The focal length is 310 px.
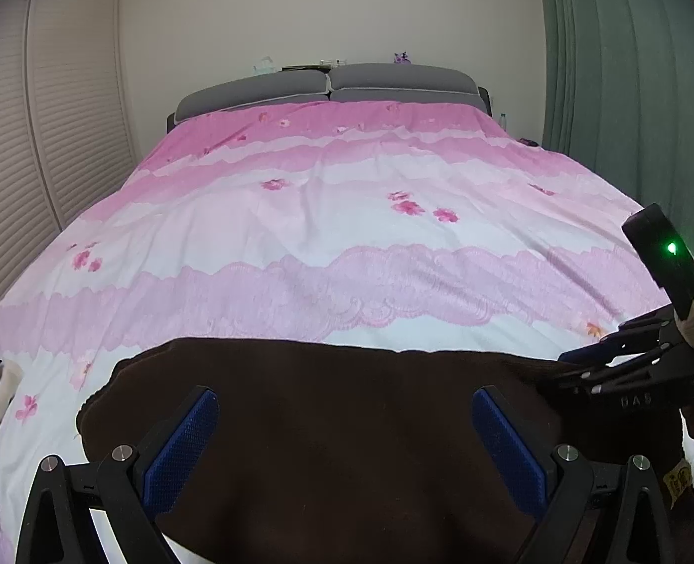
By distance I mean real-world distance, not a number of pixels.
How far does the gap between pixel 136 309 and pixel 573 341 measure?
0.490 metres

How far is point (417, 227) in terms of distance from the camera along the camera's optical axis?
372mm

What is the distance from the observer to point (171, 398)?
182 mm

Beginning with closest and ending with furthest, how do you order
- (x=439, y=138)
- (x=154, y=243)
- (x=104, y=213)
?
(x=154, y=243)
(x=104, y=213)
(x=439, y=138)

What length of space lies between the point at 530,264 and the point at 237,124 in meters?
1.208

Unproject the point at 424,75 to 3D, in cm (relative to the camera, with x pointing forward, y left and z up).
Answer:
(144.8, -44.9, 120.8)

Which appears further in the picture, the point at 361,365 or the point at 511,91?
the point at 511,91

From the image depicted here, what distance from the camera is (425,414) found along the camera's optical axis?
175 mm

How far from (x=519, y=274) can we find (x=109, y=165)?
2146mm

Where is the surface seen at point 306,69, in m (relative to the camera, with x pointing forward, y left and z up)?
(1.481, 0.236, 1.258)

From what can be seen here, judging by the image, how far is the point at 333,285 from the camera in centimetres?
31.0

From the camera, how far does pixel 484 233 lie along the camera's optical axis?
0.374m

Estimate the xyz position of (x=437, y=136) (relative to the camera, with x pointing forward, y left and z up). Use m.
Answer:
(0.892, -0.294, 0.479)

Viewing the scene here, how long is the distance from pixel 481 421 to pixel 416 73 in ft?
6.183

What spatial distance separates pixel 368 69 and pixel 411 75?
0.247 meters

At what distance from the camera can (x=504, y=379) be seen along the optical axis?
0.195 meters

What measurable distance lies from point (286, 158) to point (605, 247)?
732mm

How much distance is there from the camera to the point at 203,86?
60.47 inches

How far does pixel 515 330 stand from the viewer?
0.240m

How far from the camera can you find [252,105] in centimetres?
139.5

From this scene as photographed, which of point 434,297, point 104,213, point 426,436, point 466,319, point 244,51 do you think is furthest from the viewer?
point 244,51

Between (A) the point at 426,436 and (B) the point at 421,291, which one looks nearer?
(A) the point at 426,436

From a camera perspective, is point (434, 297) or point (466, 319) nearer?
point (466, 319)
